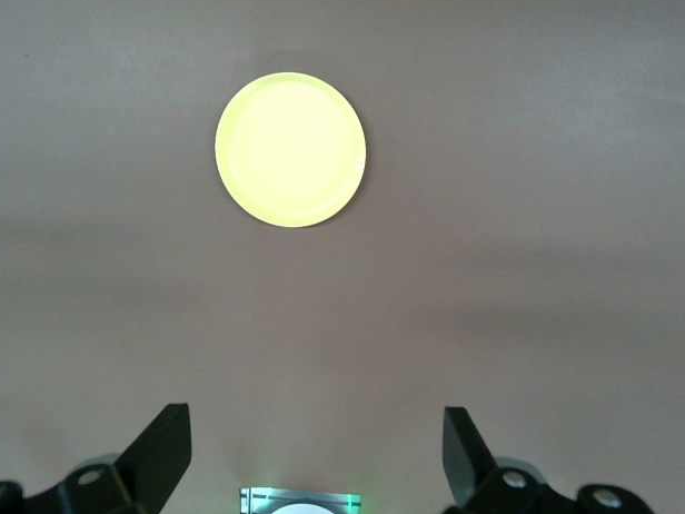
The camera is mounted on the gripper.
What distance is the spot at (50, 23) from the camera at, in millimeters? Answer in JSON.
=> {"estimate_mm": 515}
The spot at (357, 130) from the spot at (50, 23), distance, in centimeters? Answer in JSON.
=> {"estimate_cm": 38.5}
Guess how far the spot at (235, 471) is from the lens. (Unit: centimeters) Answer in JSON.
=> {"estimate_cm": 67.5}
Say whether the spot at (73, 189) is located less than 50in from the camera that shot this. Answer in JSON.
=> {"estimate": true}
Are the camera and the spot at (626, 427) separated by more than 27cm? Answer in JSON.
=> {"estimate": true}
